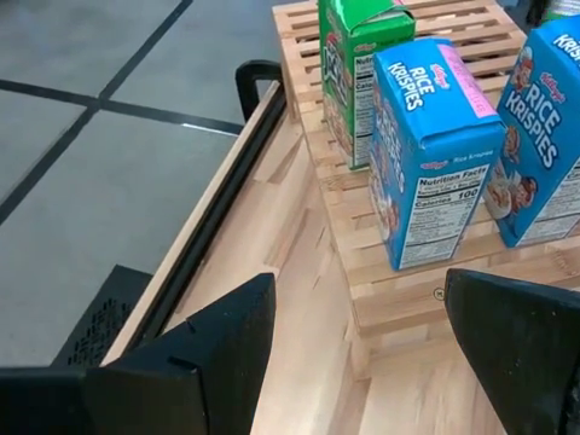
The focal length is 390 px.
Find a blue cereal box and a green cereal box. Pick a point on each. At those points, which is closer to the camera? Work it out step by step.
Blue cereal box: at (438, 132), depth: about 16.0 cm
Green cereal box: at (363, 24), depth: about 20.7 cm
Depths: 16.0 < 20.7
Answer: blue cereal box
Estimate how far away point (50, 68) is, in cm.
207.6
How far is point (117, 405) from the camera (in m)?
0.04
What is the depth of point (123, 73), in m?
2.02
